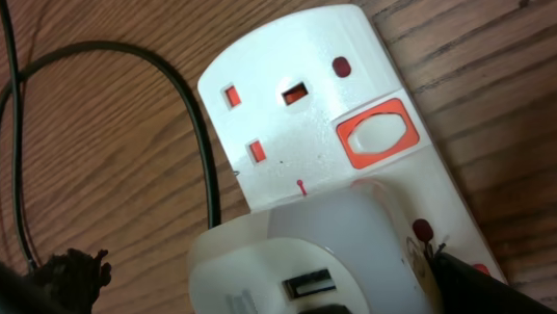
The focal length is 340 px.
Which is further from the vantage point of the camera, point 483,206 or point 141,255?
point 141,255

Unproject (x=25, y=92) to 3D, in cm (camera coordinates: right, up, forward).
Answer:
(-17.4, 4.5, 22.1)

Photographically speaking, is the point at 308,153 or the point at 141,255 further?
the point at 141,255

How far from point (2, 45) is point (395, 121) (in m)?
0.27

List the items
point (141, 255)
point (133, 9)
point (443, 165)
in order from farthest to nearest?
point (141, 255) > point (133, 9) > point (443, 165)

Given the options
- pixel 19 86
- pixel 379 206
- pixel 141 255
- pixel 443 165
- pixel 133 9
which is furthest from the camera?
pixel 19 86

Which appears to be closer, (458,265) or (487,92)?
(458,265)

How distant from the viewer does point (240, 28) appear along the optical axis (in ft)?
0.48

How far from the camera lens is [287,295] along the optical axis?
3.33 inches

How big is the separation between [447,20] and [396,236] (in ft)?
0.26

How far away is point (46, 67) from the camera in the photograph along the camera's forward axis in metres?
0.21

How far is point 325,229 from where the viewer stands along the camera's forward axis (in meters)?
0.08

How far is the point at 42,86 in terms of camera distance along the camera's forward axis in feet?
0.70

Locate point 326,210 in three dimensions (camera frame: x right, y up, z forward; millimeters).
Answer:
(12, -13, 83)

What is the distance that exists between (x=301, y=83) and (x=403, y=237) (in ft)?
0.18

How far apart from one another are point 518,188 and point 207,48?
13.3 cm

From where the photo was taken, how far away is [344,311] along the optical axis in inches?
3.02

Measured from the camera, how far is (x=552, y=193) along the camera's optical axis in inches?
4.25

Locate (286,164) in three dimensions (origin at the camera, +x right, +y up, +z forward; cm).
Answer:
(0.3, -0.3, 11.6)

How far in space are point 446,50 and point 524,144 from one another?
0.04 m

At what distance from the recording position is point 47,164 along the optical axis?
221 mm

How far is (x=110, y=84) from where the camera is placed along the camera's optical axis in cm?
18.5
